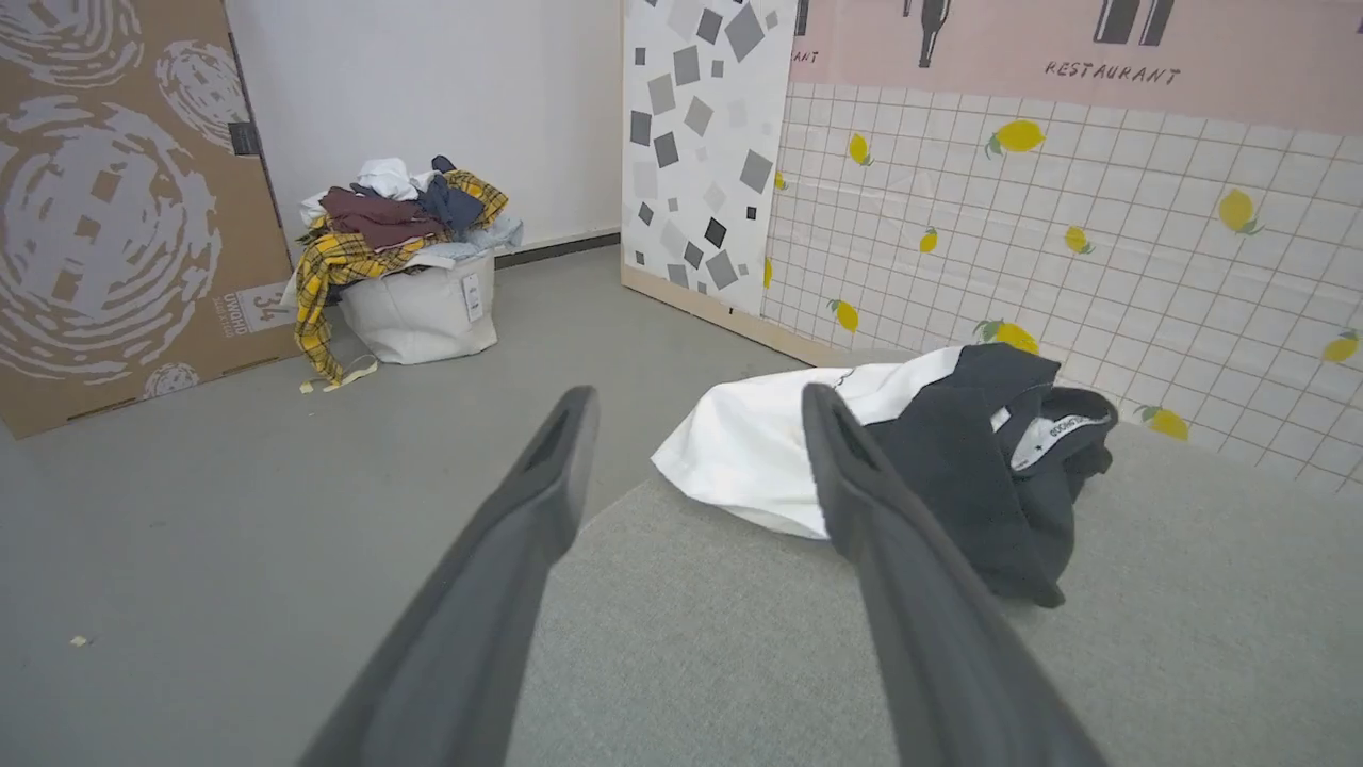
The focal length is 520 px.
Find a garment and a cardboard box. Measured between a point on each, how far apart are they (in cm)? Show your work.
Garment: pixel (390, 222), depth ≈ 104.1 cm
Cardboard box: pixel (144, 254), depth ≈ 95.4 cm
Difference in the image plane ≈ 45.3 cm
Depth difference = 104.1 - 95.4 = 8.7 cm
Straight-line distance = √(difference in the image plane² + depth difference²) = √(45.3² + 8.7²) = 46.1 cm
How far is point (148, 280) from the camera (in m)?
0.975
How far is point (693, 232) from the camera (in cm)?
140.1
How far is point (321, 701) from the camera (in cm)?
57.9
